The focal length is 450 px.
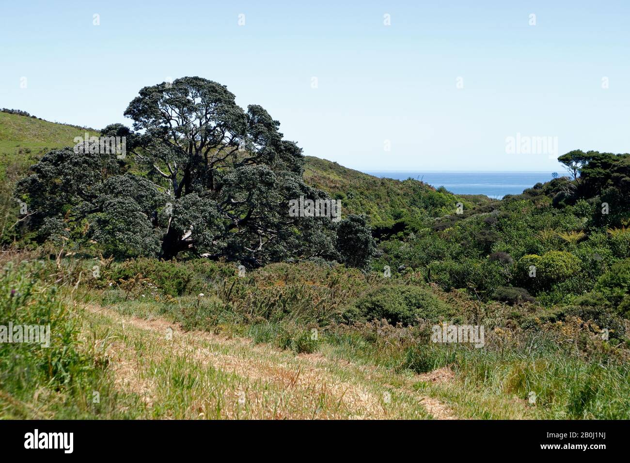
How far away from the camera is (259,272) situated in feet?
46.8

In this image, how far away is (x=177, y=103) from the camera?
1983 cm

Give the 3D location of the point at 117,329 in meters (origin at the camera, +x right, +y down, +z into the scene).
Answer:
(-2.58, 1.27, 5.82)

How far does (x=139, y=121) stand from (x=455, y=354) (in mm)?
18040

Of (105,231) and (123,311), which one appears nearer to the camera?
(123,311)

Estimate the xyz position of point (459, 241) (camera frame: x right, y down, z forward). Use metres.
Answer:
(8.72, 0.60, 27.06)

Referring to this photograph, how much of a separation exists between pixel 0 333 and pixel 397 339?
5.83 m

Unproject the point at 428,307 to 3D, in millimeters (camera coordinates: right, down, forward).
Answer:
(2474, 1658, 9781)

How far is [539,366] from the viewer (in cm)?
571

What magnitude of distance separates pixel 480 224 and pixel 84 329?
2756cm

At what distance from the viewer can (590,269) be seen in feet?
59.2

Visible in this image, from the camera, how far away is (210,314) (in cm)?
947

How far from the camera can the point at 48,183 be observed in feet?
60.0

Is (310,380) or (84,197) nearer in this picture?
(310,380)

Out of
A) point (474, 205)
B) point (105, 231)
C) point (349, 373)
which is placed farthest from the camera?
point (474, 205)

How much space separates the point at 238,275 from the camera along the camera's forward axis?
14.2 m

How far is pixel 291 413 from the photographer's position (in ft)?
12.2

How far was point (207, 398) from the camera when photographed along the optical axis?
367 cm

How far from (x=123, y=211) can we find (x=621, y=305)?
51.3 ft

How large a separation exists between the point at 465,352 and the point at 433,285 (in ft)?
20.2

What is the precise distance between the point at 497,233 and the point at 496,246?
2.19m

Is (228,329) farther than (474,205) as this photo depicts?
No

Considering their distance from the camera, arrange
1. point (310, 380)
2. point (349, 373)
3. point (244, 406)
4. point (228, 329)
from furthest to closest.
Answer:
point (228, 329), point (349, 373), point (310, 380), point (244, 406)
